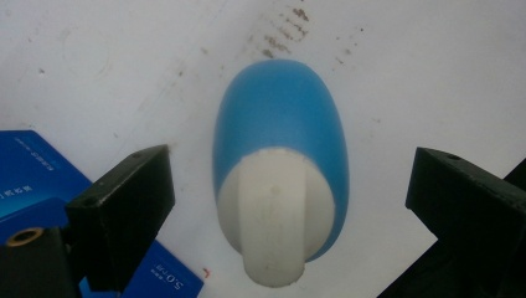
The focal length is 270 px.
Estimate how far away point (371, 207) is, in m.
0.26
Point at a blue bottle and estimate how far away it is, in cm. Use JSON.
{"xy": [282, 165], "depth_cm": 7.1}
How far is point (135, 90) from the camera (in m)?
0.27
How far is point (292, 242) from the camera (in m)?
0.07
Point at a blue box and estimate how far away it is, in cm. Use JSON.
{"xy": [42, 183], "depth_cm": 23.6}
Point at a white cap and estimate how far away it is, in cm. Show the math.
Pixel: (274, 201)
Edges: (246, 157), (304, 258)
Size in pixels = sqrt((304 - 246)^2 + (258 - 157)^2) = 116 px
Physical size: about 3.0 cm
Distance from the camera = focal length * physical size / size in pixels = 270 * 3.0 / 116 = 7.0 cm
